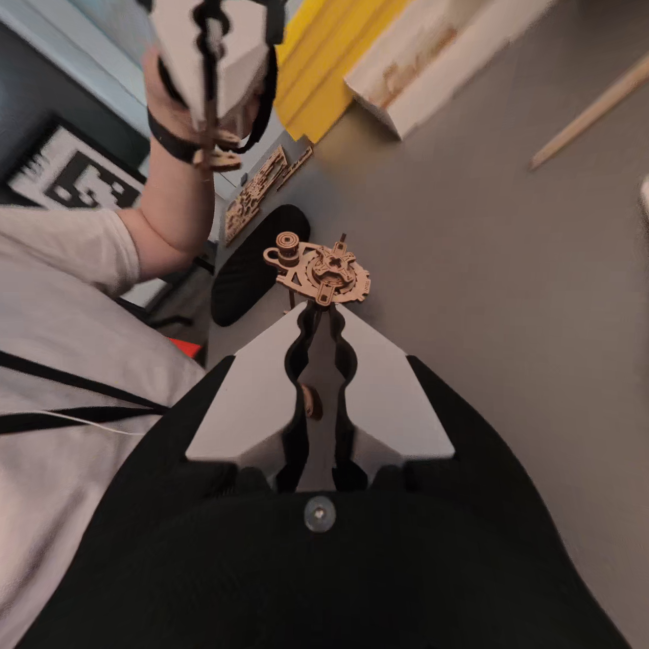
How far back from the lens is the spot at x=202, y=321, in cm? 231.9 centimeters.
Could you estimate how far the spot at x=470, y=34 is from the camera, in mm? 232 millimeters.
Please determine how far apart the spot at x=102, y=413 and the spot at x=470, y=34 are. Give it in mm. 478 millimeters.
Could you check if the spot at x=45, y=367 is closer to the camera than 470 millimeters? Yes.
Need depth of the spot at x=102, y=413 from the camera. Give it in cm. 26.6 centimeters.
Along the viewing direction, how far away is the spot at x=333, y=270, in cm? 15.2 centimeters.
